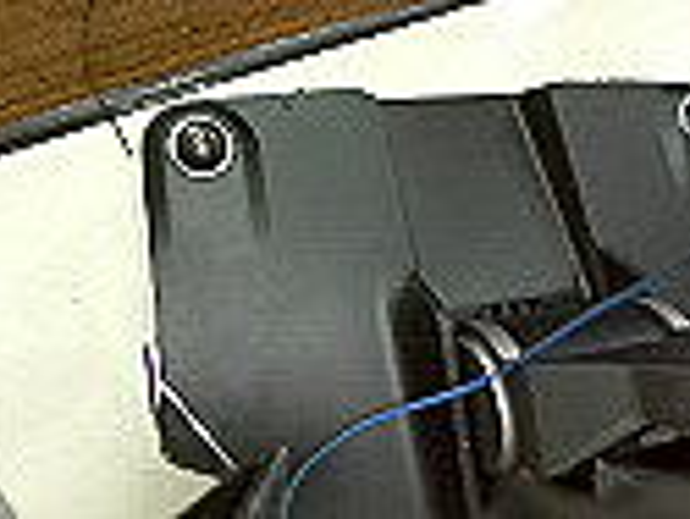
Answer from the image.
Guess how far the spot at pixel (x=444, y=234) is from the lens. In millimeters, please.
493

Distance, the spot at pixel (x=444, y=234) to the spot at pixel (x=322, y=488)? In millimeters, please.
256

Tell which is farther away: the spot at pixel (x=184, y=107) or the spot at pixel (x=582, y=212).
spot at pixel (x=582, y=212)

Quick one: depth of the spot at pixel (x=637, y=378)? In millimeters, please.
269

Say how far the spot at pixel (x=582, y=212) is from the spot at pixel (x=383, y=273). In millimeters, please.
230

